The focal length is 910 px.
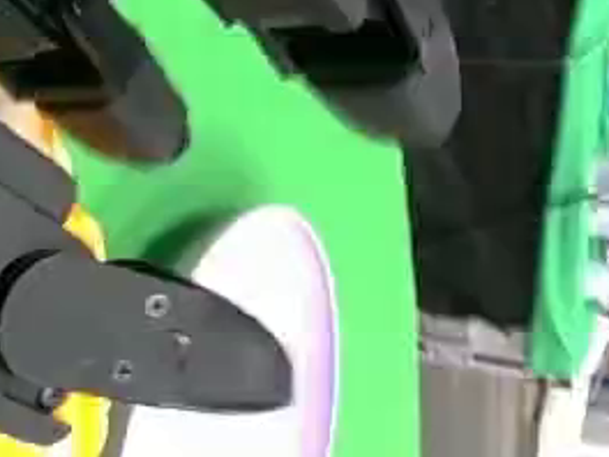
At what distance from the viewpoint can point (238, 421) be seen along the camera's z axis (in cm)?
39.7

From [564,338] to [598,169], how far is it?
0.222 metres

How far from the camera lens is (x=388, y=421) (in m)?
0.653

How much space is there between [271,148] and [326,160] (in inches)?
2.90

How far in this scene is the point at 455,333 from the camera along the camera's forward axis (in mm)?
1219

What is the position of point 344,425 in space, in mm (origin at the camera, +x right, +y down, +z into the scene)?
(23, 115, 556)

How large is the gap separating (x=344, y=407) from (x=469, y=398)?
97.0cm

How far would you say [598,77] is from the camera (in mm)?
997

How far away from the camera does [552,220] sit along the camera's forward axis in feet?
3.541

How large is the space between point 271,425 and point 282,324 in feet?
0.160

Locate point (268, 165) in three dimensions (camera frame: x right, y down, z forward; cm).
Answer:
(-1.6, -2.9, 40.4)

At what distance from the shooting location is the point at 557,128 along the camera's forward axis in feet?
3.322

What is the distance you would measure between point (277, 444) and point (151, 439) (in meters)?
0.115

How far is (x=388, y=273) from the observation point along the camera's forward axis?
610 millimetres

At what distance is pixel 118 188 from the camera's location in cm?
29.2

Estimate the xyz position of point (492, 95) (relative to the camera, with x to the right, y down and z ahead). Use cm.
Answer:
(21.1, -15.0, 101.7)

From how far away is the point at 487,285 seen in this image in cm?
116.1
